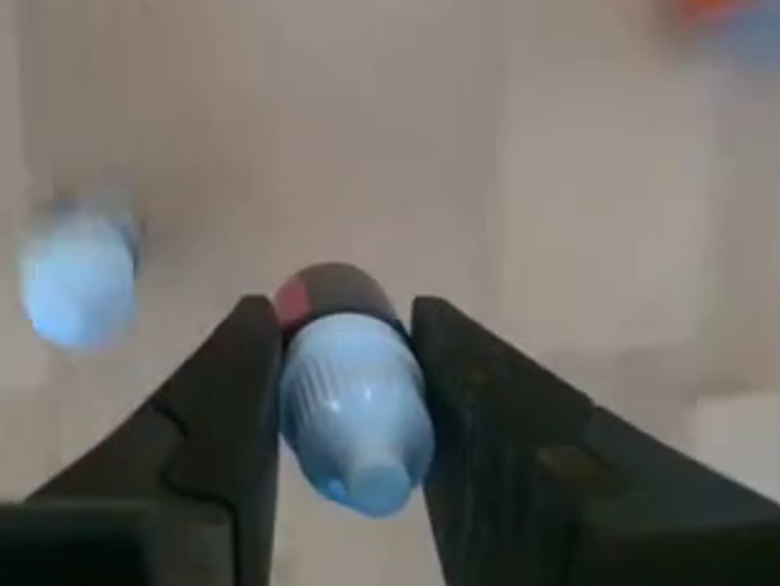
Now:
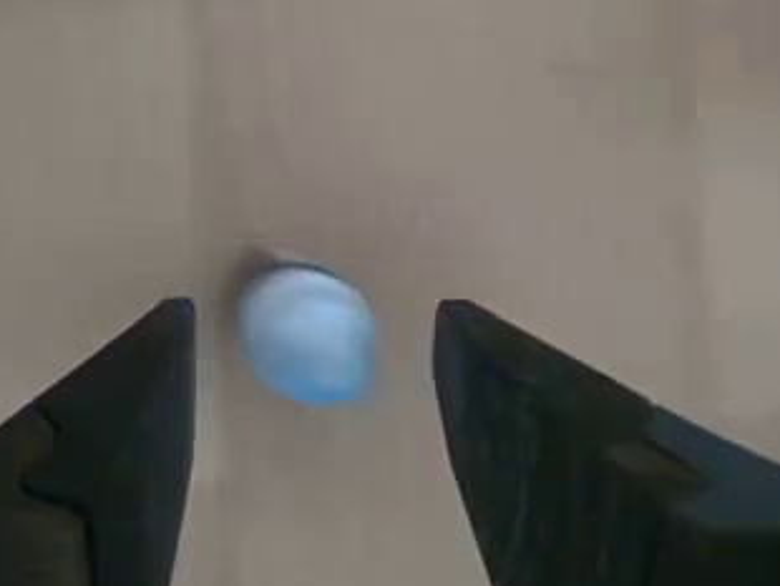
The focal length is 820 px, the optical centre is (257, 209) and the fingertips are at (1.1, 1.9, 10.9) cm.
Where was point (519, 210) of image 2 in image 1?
[316, 164]
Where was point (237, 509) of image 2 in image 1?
[58, 411]
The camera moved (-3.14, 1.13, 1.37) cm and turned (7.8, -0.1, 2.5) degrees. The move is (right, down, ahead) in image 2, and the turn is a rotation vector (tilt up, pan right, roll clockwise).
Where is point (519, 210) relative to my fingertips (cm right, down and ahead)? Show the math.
Same point in image 1: (316, 164)
Lens distortion: small
With the camera's turn undone = (316, 164) rotated by (-7.8, 0.1, -2.5) degrees = (318, 273)
Parallax in x = 318 - 519 = -201 px
Pixels from centre = 318 - 257 = 61 px
Depth = (focal length * move right - pixels from centre * move ahead) / parallax = (820 * (-3.14) - 61 * 1.37) / (-201) = (-2574.8 - 83.57) / (-201) = -2658.37 / (-201) = 13.2 cm
Right of the camera = (x - centre x) * depth / focal length = (519 - 257) * 13.2 / 820 = 4.2 cm
Down from the camera = (y - centre y) * depth / focal length = (210 - 209) * 13.2 / 820 = 0.0 cm
From the fingertips = (right, down, depth) - fingertips = (4.2, 0.0, 13.2) - (1.1, 1.9, 10.9) = (3.1, -1.9, 2.3) cm
Would the fingertips close on that exact spot? no
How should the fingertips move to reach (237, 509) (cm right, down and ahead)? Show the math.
Same point in image 1: (58, 411)
Lens distortion: small
With the camera's turn undone = (58, 411) rotated by (-7.8, 0.1, -2.5) degrees = (62, 543)
Parallax in x = 62 - 237 = -175 px
Pixels from centre = 62 - 257 = -195 px
Depth = (focal length * move right - pixels from centre * move ahead) / parallax = (820 * (-3.14) - (-195) * 1.37) / (-175) = (-2574.8 - (-267.15)) / (-175) = -2307.65 / (-175) = 13.2 cm
Right of the camera = (x - centre x) * depth / focal length = (237 - 257) * 13.2 / 820 = -0.3 cm
Down from the camera = (y - centre y) * depth / focal length = (509 - 209) * 13.2 / 820 = 4.8 cm
From the fingertips = (right, down, depth) - fingertips = (-0.3, 4.8, 13.2) - (1.1, 1.9, 10.9) = (-1.4, 2.9, 2.3) cm
Would the fingertips close on that exact spot? no
